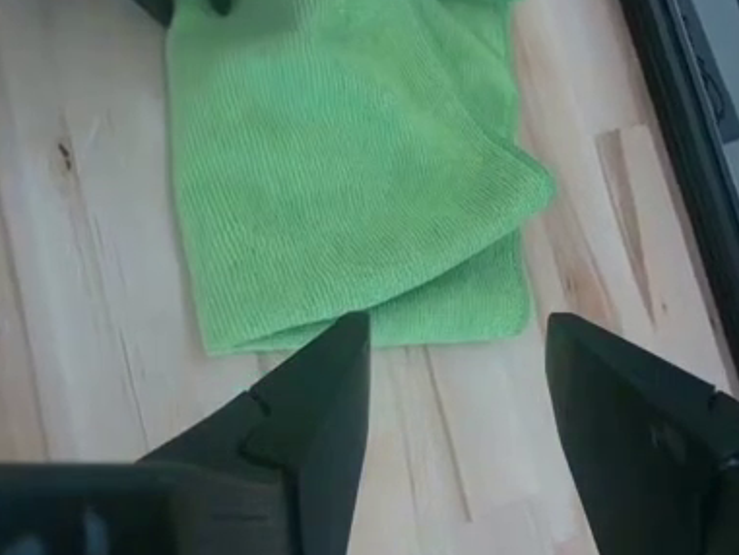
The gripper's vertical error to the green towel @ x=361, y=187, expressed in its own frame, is 2.1 cm down.
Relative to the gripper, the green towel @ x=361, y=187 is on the left.
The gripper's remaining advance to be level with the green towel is 15.5 cm.
